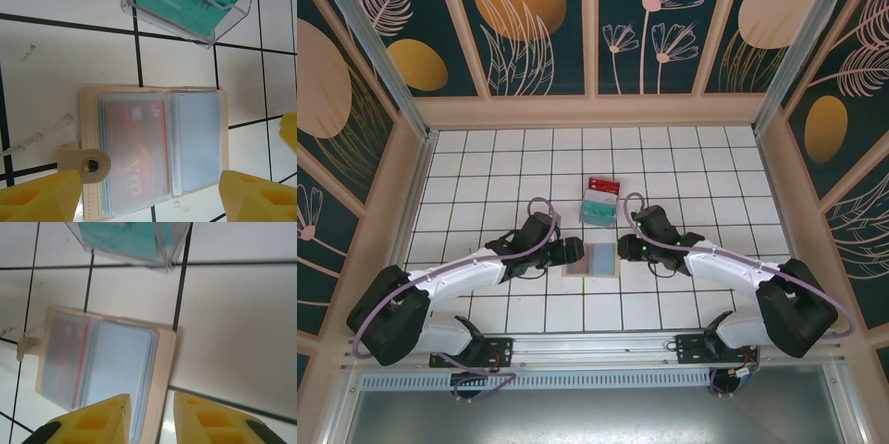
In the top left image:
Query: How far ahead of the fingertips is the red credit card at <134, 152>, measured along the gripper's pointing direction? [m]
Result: 0.050 m
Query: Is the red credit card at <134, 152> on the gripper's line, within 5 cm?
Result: yes
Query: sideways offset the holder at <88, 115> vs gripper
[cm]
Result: 4.6 cm to the left
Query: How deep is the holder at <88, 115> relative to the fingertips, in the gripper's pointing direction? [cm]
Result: 5.2 cm
